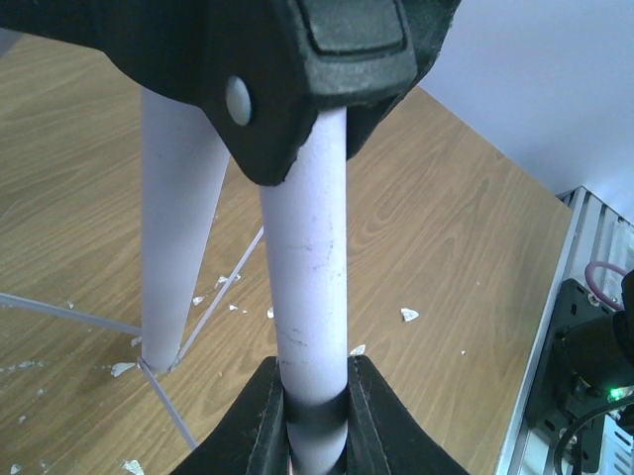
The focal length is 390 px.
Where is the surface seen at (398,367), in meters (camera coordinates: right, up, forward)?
(0.068, -0.103, 0.318)

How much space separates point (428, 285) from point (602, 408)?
0.19 m

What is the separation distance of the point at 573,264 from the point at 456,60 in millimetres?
326

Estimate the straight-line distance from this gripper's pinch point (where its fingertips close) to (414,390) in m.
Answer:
0.25

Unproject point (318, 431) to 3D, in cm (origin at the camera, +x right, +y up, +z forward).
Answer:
(0.1, -3.2, 6.6)

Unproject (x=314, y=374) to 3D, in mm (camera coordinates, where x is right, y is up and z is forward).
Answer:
(0, -23, 68)

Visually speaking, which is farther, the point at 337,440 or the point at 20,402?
the point at 20,402

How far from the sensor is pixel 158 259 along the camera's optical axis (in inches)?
4.96

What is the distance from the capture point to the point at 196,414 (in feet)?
0.81

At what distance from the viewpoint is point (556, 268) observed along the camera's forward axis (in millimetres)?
460

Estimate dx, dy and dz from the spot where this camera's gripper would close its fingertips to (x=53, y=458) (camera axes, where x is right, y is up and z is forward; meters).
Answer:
(-0.145, -0.086, 0.117)

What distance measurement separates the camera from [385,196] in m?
0.42

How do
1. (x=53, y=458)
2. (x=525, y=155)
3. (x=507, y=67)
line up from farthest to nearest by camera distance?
(x=525, y=155)
(x=507, y=67)
(x=53, y=458)

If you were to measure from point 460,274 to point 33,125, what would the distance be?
40.7 centimetres

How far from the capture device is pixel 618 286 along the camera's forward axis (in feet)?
1.57

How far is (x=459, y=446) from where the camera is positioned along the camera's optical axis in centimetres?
30.1

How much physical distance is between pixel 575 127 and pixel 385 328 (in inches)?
17.02

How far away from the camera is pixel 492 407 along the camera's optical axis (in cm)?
33.0

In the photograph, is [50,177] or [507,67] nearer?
[50,177]

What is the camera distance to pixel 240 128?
0.181 ft

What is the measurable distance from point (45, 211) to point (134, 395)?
149 mm

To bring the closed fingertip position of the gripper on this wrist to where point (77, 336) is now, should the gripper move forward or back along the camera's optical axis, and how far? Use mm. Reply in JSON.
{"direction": "forward", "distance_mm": 151}

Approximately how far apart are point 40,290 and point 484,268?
0.40 metres

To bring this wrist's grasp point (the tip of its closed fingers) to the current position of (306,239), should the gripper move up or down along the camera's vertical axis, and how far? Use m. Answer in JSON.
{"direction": "up", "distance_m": 0.034}

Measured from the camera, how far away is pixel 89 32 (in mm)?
67

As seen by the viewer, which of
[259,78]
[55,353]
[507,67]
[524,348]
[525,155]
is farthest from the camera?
[525,155]

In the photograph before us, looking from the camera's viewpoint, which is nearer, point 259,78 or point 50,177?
point 259,78
